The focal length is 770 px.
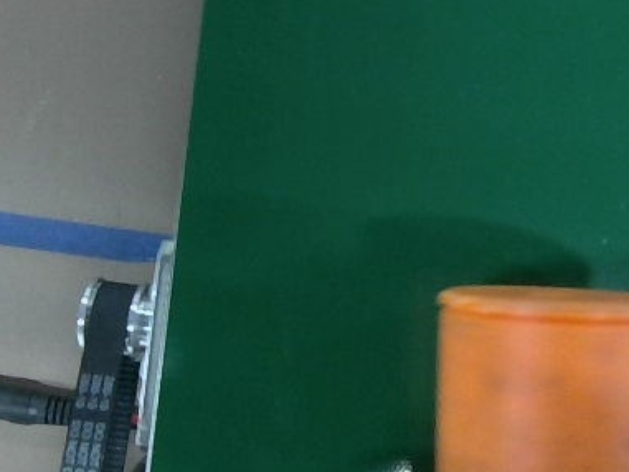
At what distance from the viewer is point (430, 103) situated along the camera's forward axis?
171mm

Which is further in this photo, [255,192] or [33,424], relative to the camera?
[33,424]

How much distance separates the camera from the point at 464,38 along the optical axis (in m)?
0.170

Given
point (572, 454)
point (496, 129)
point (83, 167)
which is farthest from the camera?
point (83, 167)

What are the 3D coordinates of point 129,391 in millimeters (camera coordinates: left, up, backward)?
(47, -40, -200)

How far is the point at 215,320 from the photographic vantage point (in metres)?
0.172

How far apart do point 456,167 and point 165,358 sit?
78mm

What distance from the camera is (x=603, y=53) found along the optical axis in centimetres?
16.9

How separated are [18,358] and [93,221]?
4.9 cm

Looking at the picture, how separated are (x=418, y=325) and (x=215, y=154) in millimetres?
59

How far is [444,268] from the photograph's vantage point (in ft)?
0.560

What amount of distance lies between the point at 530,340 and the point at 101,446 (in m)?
0.113

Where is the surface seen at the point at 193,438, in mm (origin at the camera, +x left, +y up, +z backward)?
(27, -46, -173)

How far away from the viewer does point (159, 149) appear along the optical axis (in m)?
0.244

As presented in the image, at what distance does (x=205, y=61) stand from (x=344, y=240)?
49 mm

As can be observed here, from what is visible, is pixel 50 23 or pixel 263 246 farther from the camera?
pixel 50 23

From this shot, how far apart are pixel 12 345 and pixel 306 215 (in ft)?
0.406

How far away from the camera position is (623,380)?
0.441 ft

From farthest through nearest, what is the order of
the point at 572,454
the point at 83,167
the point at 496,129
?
the point at 83,167 > the point at 496,129 > the point at 572,454

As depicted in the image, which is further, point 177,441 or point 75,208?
point 75,208

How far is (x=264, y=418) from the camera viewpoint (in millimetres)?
172

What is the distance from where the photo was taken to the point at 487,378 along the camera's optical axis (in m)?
0.141

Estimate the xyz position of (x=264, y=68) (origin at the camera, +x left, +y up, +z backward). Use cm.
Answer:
(1.1, 3.6, -17.2)
